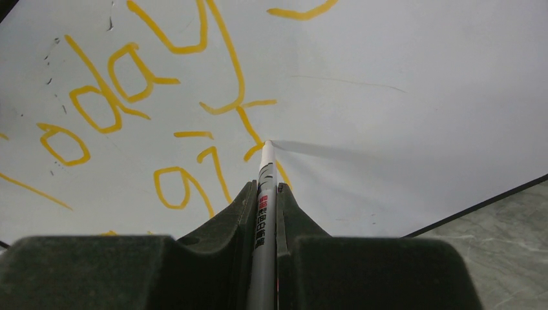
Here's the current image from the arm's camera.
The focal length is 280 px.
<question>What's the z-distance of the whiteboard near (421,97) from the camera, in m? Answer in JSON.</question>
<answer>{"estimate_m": 0.169}</answer>
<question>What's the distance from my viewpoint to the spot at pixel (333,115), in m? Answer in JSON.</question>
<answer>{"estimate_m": 0.175}</answer>
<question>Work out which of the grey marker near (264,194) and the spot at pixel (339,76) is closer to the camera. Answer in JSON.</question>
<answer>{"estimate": "grey marker near (264,194)"}</answer>
